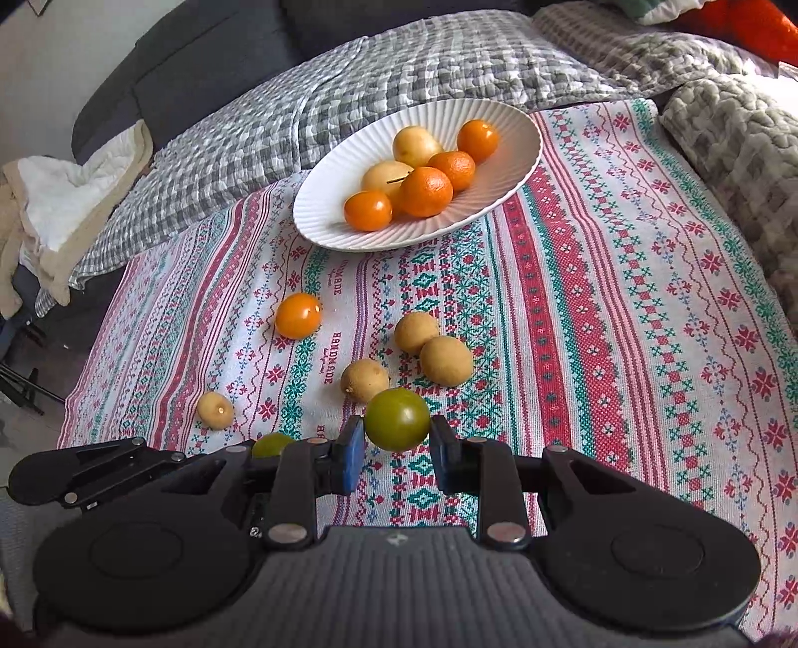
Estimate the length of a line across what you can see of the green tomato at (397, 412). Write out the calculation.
True span ≈ 2.4 cm
Edges: (397, 388), (397, 451)
Apparent span = 451 - 388 = 63 px
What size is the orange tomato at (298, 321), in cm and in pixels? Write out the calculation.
True span ≈ 3.2 cm
Edges: (298, 293), (298, 339)
Apparent span = 339 - 293 = 46 px
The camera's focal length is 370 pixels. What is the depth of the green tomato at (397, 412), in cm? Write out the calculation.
Depth = focal length × true span / apparent span = 370 × 2.4 / 63 = 14.1 cm
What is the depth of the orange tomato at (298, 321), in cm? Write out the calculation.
Depth = focal length × true span / apparent span = 370 × 3.2 / 46 = 25.7 cm
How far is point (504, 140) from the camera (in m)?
0.259
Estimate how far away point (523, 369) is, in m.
0.186
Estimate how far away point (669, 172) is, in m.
0.211
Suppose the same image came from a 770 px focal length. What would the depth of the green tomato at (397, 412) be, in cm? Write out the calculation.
Depth = focal length × true span / apparent span = 770 × 2.4 / 63 = 29.3 cm
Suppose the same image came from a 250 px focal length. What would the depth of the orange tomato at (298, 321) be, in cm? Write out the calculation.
Depth = focal length × true span / apparent span = 250 × 3.2 / 46 = 17.4 cm
